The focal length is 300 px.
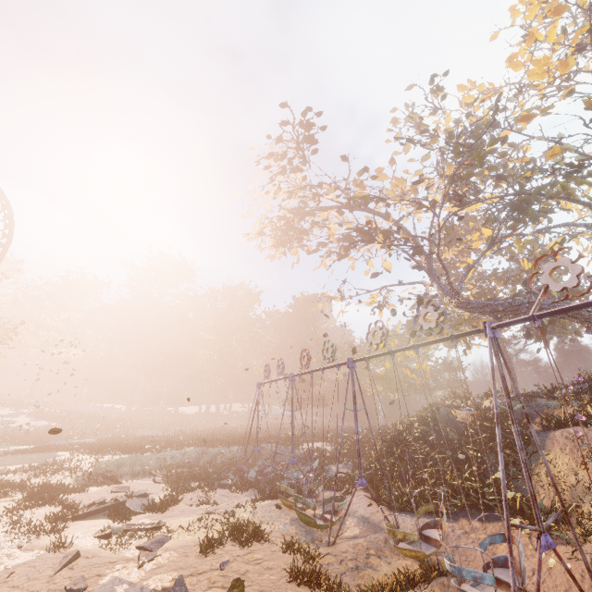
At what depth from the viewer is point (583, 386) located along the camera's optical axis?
15.9 meters

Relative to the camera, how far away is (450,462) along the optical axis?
566 inches

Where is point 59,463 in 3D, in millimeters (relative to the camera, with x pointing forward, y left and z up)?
(21766, 17378, -12345)

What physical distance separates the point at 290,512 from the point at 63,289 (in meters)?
64.8

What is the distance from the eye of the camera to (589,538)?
28.0 ft

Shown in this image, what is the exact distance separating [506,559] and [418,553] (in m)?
2.26

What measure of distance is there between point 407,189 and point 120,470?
2848cm

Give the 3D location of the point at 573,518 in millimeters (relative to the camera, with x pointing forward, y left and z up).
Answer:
(9602, -8986, -7216)

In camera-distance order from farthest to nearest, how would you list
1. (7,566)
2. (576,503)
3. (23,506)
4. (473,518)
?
(23,506) → (473,518) → (576,503) → (7,566)

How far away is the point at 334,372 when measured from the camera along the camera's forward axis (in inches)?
2511

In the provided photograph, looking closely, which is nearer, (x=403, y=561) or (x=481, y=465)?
(x=403, y=561)

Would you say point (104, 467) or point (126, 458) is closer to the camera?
point (104, 467)

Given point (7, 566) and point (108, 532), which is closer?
point (7, 566)

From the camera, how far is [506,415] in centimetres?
1490

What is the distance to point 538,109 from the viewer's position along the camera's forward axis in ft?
71.8

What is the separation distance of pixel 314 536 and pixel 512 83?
99.5 ft

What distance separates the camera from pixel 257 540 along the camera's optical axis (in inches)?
399

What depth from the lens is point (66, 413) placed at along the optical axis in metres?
48.0

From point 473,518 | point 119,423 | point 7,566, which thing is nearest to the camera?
point 7,566

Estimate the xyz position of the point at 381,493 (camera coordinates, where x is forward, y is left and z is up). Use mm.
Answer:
(13570, -3923, -9054)

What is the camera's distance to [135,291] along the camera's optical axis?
7719 cm

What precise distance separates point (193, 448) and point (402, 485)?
63.6 ft

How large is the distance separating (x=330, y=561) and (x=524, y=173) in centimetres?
2023
